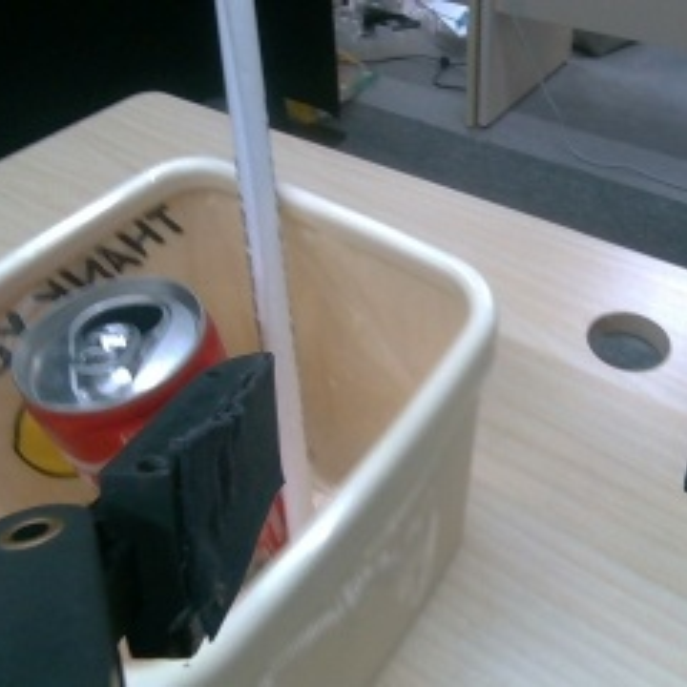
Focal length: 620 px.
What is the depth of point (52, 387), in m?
0.170
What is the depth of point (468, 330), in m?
0.187
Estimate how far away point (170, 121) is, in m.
0.588
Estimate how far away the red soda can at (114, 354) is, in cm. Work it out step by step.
Actual size ≈ 5.5 cm
Opposite edges: (41, 423), (184, 290)
Apparent size = √((184 − 41)² + (423 − 290)²) = 195 px
Depth = focal length × actual size / apparent size = 620 × 5.5 / 195 = 17.5 cm
